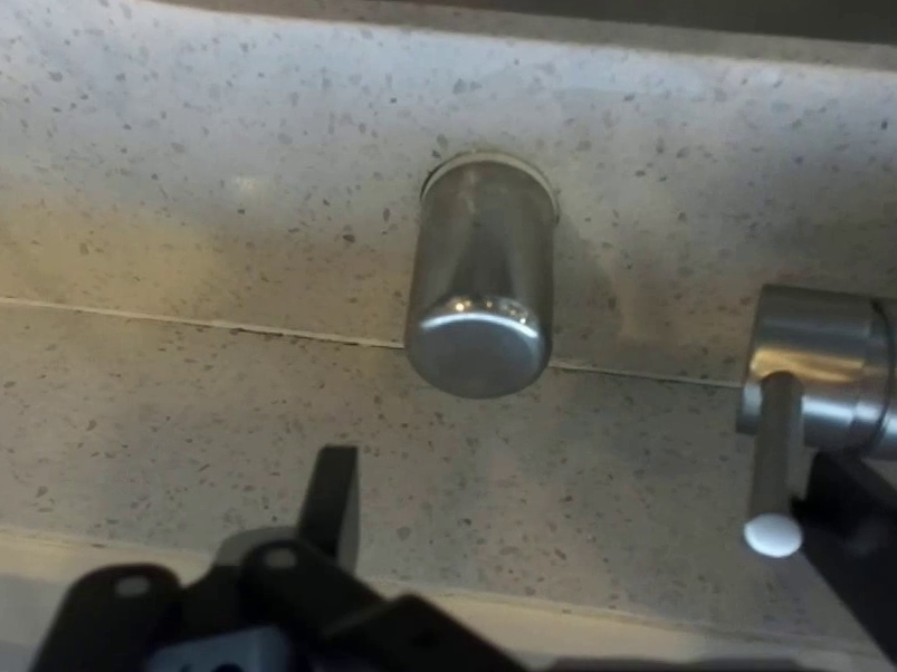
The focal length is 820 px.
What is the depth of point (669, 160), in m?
0.250
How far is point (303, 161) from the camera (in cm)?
26.8
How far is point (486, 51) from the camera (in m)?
0.234
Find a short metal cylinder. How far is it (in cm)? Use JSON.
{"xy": [482, 287], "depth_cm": 22.3}
